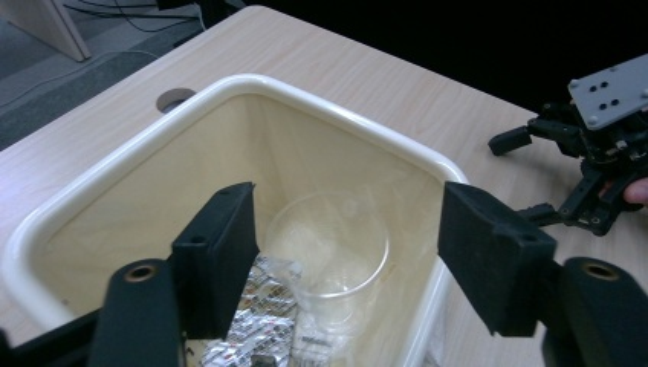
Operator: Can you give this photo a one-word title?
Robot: Disposal
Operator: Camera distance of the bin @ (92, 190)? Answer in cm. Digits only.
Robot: 14.6
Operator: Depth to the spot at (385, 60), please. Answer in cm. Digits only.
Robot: 48.4
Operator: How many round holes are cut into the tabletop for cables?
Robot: Just one
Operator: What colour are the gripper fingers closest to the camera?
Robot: Black
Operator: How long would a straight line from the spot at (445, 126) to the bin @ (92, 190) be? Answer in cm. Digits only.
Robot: 37.7
